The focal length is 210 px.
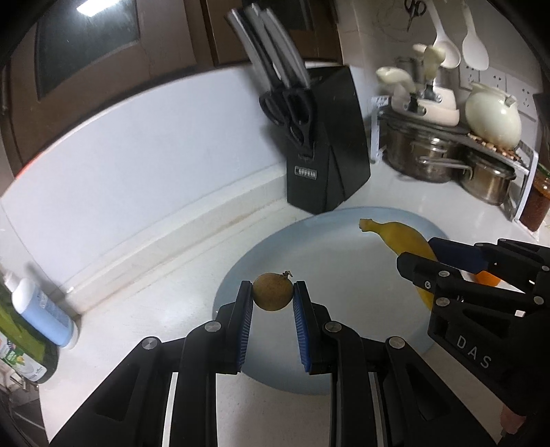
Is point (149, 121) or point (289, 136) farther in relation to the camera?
point (289, 136)

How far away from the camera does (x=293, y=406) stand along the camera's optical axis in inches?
5.43

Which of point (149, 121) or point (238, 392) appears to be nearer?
point (238, 392)

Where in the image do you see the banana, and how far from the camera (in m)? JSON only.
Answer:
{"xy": [402, 237], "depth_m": 0.138}

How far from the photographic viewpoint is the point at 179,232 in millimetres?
306

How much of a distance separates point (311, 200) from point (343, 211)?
0.191 feet

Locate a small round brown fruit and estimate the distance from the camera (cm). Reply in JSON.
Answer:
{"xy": [273, 291], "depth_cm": 10.6}

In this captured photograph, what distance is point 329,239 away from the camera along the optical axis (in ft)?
0.929

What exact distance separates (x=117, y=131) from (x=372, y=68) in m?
0.577

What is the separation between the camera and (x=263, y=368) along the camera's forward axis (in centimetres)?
15.9

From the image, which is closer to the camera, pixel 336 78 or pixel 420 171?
pixel 336 78

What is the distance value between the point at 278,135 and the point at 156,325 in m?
0.351

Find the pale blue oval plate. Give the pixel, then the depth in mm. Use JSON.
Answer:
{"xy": [337, 275], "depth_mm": 238}

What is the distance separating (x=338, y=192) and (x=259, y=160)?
0.143m

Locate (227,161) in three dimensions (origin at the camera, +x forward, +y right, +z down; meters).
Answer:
(0.314, -0.071, -0.112)

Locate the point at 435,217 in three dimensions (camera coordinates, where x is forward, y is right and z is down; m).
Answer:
(0.288, 0.282, -0.028)

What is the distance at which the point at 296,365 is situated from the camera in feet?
0.539

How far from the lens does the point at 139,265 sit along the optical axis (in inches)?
11.14

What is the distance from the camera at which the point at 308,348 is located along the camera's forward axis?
65 mm

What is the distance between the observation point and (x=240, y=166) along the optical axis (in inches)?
13.14
